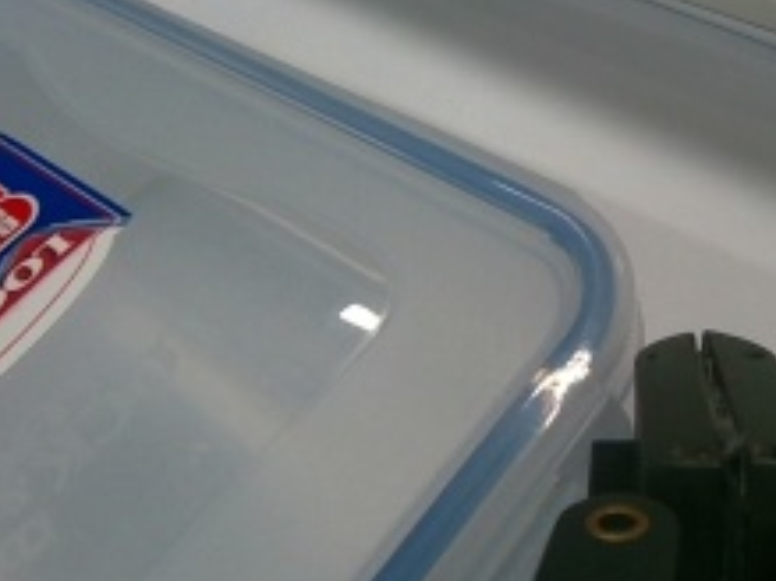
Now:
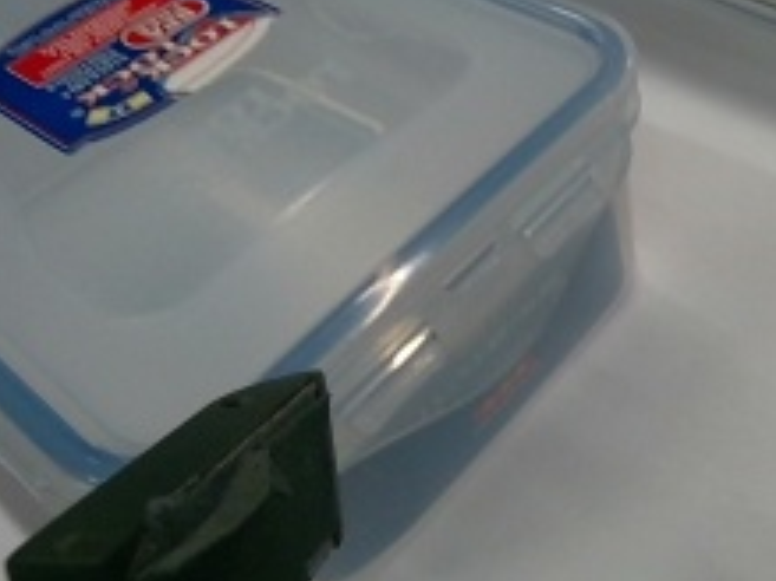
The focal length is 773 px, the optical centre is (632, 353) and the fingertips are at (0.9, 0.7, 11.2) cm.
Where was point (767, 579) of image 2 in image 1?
out of view
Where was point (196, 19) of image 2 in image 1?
[18, 235]
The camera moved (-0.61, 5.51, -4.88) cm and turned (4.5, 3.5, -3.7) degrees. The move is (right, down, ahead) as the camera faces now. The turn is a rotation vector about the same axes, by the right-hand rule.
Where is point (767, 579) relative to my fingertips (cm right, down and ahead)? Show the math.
In image 1: out of view, so can't triangulate
Estimated depth ~ 15.7 cm
Right of the camera = (x - centre x) * depth / focal length = (767 - 632) * 15.7 / 773 = 2.7 cm
Down from the camera = (y - centre y) * depth / focal length = (579 - 353) * 15.7 / 773 = 4.6 cm
From the fingertips = (right, down, depth) - fingertips = (2.7, 4.6, 15.7) - (0.9, 0.7, 11.2) = (1.8, 3.9, 4.5) cm
Between the fingers? no
